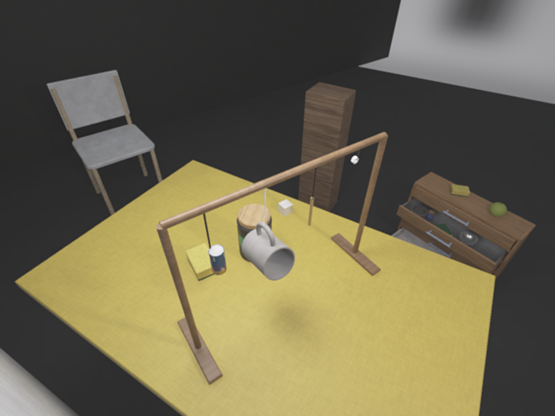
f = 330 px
The camera sees the battery near (x=217, y=259) at a depth of 53.7 cm.
The camera sees the block near (x=285, y=207) at a depth of 100.1 cm.
The camera sees the mug near (x=263, y=249) at a depth of 60.3 cm.
